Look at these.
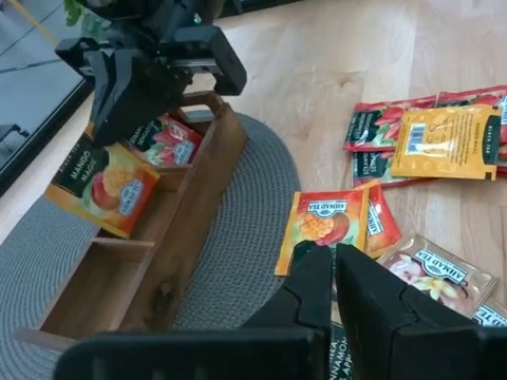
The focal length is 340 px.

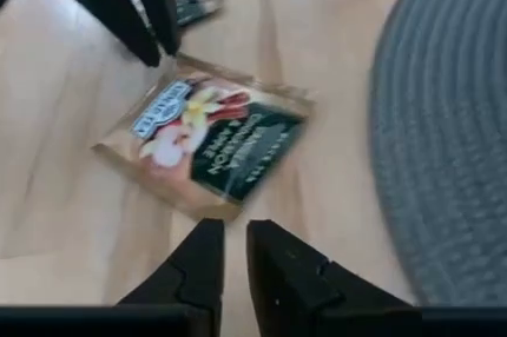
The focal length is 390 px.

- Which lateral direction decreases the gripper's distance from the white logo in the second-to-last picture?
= right
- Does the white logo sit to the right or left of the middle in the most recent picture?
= left
